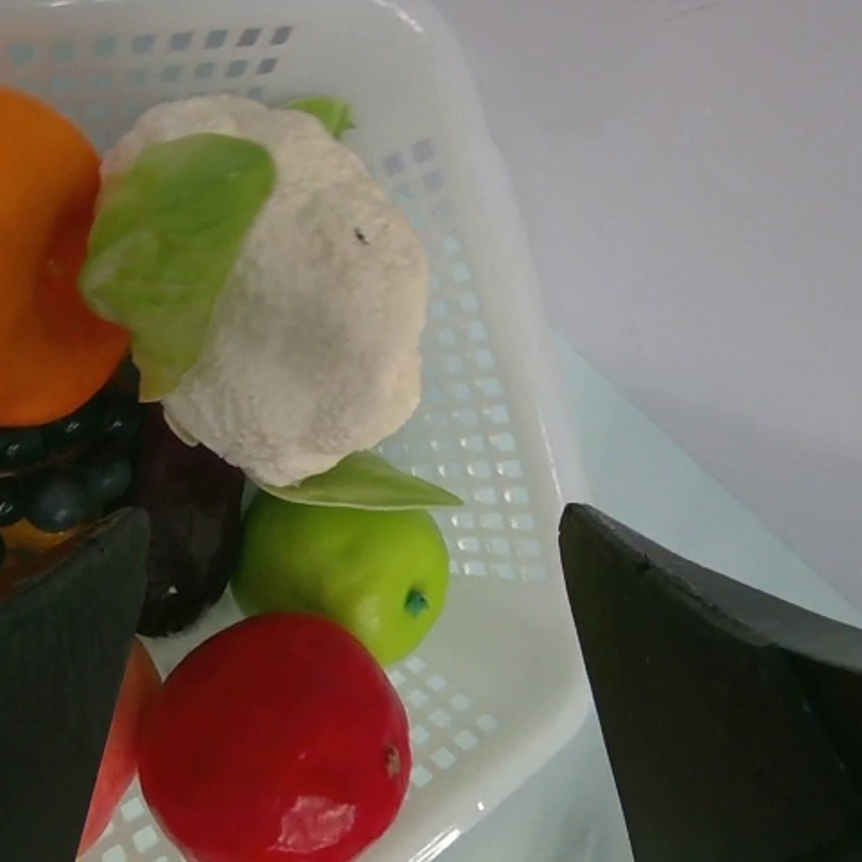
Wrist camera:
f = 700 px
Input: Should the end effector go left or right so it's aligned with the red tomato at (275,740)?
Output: Left
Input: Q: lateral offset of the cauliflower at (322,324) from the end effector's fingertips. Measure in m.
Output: Left 0.008 meters
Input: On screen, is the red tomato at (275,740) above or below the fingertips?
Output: Below
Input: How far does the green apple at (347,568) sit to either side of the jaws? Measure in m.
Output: Left 0.003 meters
